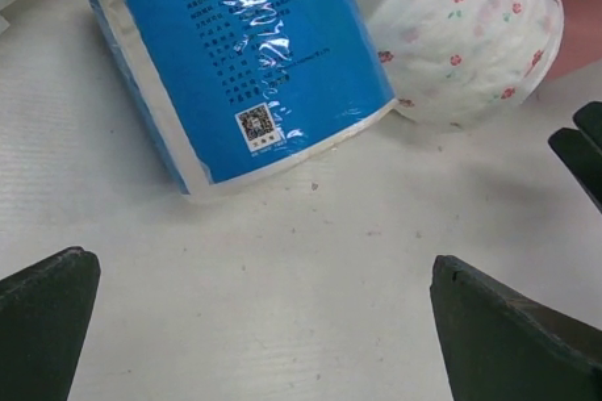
Ignoring left-right and up-down, how far ahead of the fingers along the gripper's axis is the roll located at (224, 4)?
10.8 centimetres
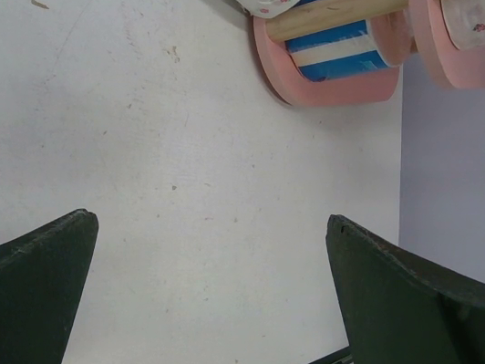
Ignoring left-right and up-down, how far ahead of the fingers along the gripper's axis is the pink board located at (462, 69)?
24.9 centimetres
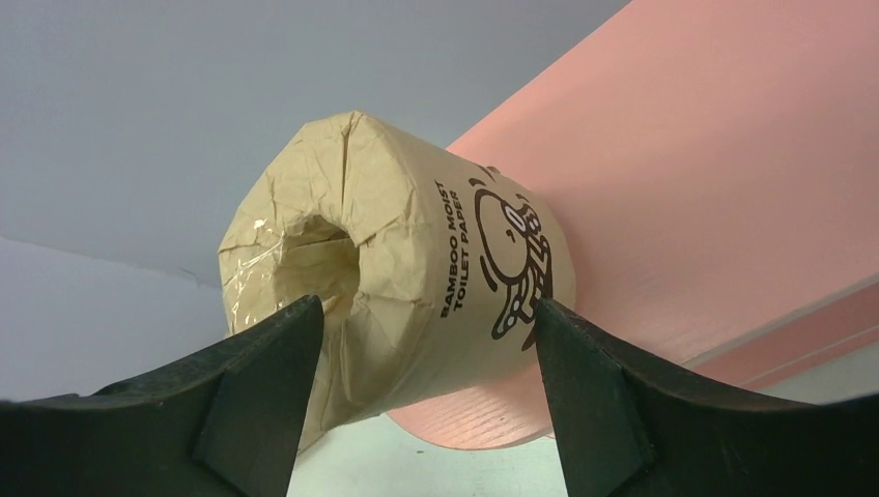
Ignoring left-right and up-down, how far ahead of the fingers along the gripper's axis is the pink board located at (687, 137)?
8.8 centimetres
